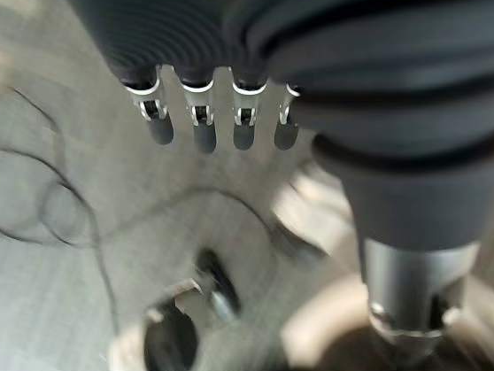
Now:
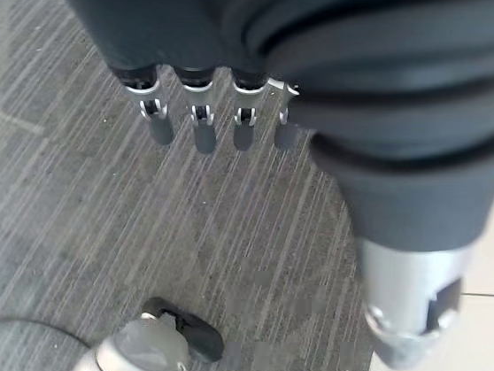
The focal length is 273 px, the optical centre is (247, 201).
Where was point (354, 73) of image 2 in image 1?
on the gripper
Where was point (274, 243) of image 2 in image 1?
hidden
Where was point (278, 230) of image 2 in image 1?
hidden
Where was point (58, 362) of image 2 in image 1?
[251, 246]
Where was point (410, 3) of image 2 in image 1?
on the gripper
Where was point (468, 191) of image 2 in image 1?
on the gripper
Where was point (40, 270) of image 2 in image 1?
[225, 174]
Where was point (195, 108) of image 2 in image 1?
on the gripper
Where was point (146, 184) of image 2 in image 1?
hidden
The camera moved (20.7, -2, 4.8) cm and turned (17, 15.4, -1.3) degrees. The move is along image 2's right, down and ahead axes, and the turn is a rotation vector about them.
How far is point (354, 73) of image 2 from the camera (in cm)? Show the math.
Match in image 1: it moves with the camera, so can't triangulate
Depth ≈ 5.0 cm
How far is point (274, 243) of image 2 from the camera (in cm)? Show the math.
Match in image 1: hidden, so can't triangulate
Depth ≈ 66.4 cm
